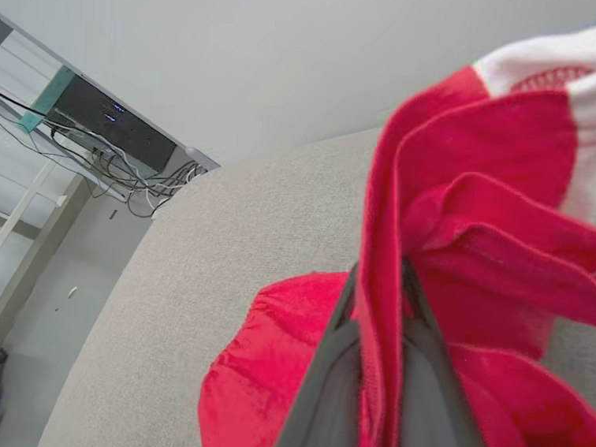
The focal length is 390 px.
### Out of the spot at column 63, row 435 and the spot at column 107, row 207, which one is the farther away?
The spot at column 107, row 207

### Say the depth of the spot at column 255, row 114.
0.82 metres

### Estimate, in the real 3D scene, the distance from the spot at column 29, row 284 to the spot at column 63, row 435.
1.93 metres

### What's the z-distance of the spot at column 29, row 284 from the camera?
2.12 metres

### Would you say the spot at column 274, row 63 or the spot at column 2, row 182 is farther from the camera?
The spot at column 2, row 182

